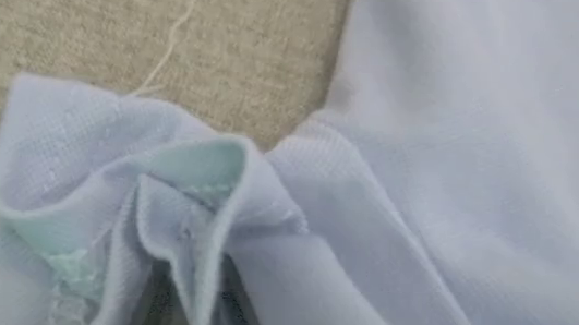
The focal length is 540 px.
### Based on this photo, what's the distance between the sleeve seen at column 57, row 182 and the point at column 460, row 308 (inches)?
3.5 inches

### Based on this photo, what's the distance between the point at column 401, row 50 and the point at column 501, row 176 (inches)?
1.5 inches

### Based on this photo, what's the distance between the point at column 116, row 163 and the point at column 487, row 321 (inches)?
3.4 inches

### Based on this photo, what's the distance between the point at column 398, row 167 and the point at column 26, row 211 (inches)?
3.2 inches

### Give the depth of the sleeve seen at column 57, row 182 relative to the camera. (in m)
0.093 meters

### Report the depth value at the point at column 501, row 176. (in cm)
13.5 centimeters

